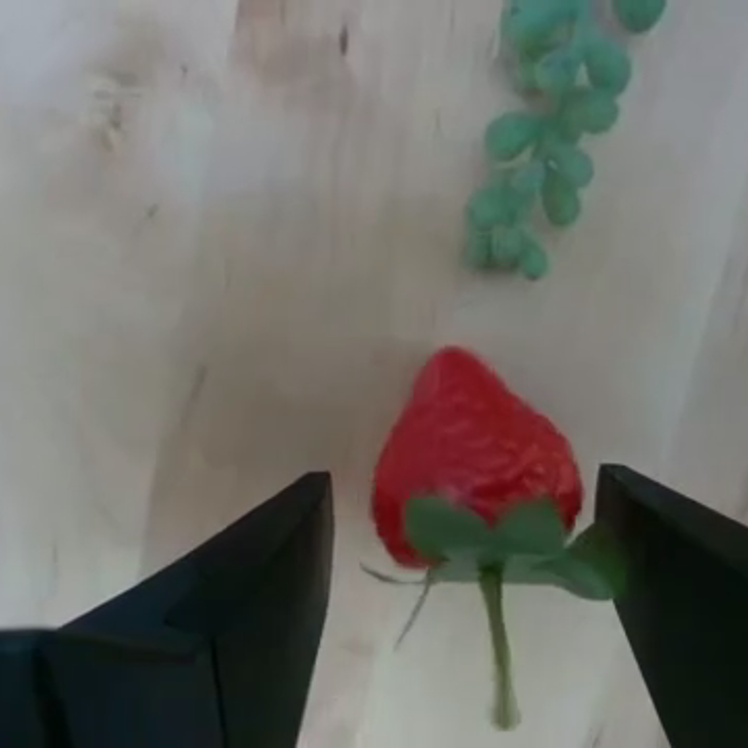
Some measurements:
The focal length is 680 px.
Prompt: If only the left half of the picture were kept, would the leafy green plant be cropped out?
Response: yes

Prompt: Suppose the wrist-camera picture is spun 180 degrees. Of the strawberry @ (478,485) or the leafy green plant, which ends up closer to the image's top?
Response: the strawberry

